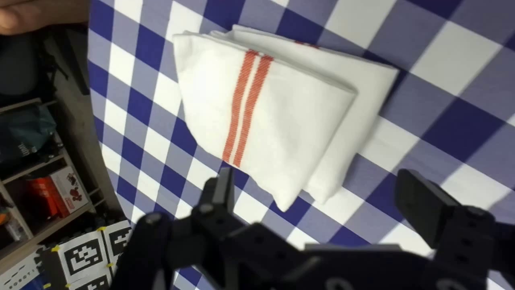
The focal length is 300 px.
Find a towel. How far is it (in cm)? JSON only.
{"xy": [265, 107], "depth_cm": 28.9}
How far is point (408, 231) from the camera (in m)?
0.308
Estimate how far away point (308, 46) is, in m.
0.269
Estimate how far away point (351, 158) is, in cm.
29.4
